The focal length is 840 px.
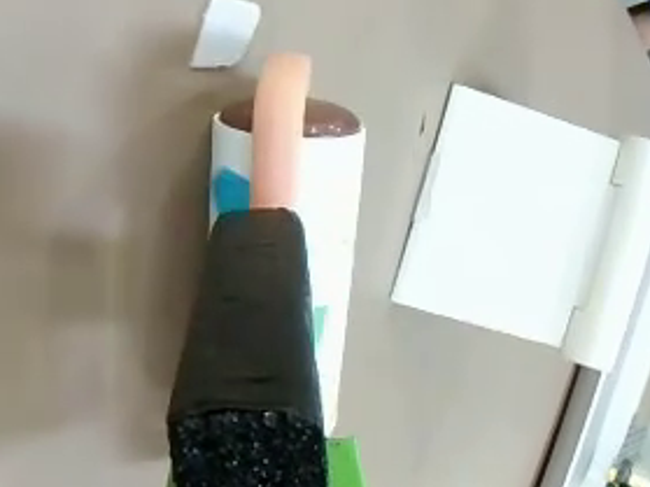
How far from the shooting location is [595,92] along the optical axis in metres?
0.573

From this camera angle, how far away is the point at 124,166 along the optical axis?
0.221 m

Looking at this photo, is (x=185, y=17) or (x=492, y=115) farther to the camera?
(x=492, y=115)

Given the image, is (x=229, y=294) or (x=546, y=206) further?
(x=546, y=206)

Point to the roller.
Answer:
(283, 208)

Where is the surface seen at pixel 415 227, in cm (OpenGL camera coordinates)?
(4.1, 0.7, -37.7)

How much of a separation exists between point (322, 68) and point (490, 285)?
146mm

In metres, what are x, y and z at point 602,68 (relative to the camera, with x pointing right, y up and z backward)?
(0.200, 0.126, -0.577)

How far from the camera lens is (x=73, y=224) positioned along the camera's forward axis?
0.212 m

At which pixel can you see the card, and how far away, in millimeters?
(509, 217), 380 millimeters

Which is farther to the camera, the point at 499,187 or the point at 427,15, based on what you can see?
the point at 499,187

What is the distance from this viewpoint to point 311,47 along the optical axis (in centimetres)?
27.8

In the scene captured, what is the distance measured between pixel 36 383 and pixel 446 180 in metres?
0.220

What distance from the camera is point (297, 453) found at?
10.0 centimetres

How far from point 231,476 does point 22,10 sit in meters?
0.129

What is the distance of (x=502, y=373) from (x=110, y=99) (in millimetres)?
413

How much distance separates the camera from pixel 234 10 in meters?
0.239

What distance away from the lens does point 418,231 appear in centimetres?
37.8

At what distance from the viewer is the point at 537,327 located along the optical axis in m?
0.384
